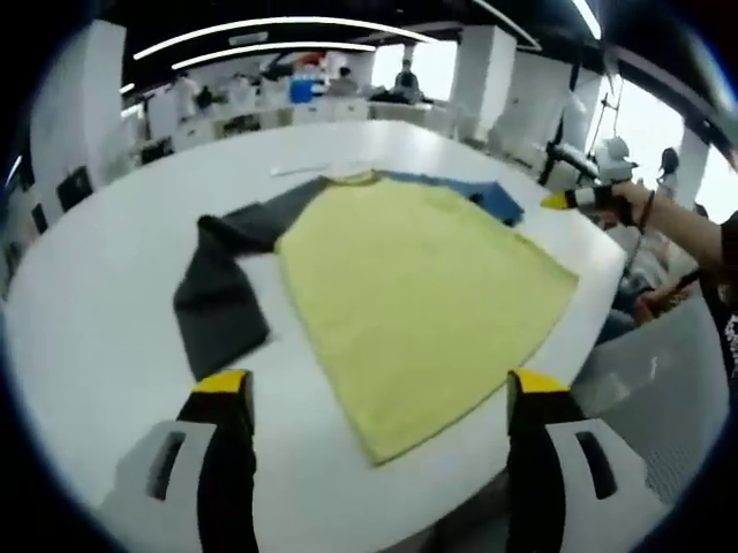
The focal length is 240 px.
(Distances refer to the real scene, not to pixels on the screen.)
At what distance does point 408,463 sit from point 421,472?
12 millimetres

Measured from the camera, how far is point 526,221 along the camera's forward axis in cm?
41.1

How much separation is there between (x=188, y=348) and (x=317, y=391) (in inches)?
5.12

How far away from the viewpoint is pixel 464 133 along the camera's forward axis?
287.4 cm

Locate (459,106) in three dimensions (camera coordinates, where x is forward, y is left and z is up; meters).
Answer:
(2.149, -0.892, 1.807)

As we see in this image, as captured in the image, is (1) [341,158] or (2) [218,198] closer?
(2) [218,198]

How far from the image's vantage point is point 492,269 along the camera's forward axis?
288 millimetres

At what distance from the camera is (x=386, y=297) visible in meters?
0.24

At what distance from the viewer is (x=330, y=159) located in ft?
1.75

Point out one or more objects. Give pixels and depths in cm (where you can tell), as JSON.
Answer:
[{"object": "thin pale strip", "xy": [306, 169], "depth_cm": 47.7}, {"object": "dark grey sleeve", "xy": [219, 288], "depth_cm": 21.5}, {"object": "blue sleeve", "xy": [484, 194], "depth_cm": 42.6}, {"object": "white table", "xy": [104, 265]}]

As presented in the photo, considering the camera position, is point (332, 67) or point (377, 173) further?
point (332, 67)

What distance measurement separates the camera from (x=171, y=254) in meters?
0.25

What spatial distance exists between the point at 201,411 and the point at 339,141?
770 millimetres

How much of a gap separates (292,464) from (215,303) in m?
0.17

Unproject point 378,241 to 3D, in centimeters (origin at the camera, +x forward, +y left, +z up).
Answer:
(30.4, 0.0, 3.7)

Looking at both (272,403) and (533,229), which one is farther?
(533,229)

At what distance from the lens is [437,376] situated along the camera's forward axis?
0.18 metres

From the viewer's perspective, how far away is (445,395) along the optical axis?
16.9 centimetres
